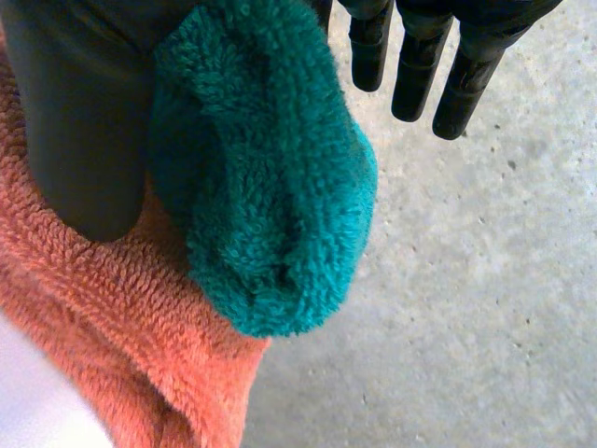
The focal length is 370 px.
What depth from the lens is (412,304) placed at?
55.7 centimetres

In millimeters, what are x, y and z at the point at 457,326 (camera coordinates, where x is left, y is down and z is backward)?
(-243, 158, -549)

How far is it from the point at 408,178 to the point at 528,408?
40.1cm

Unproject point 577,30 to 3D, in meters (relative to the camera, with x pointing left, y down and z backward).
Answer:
(-0.330, -0.222, -0.425)

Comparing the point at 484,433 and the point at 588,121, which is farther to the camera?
the point at 484,433

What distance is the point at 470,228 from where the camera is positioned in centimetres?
50.9

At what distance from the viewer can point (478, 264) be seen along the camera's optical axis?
51.9cm

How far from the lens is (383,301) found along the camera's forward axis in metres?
0.57

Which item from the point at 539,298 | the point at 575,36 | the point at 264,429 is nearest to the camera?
the point at 575,36

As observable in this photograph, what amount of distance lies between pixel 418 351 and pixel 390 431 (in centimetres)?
16.8

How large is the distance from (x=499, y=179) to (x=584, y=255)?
0.495 feet

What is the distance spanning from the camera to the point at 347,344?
0.60 metres

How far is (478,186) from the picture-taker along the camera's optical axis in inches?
19.40

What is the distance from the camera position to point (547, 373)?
53.4cm

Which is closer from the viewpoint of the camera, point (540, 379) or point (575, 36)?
point (575, 36)

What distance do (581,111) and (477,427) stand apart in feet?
1.60

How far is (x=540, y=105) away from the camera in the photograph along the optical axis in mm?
453

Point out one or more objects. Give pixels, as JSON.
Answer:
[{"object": "orange towel", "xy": [122, 318]}]
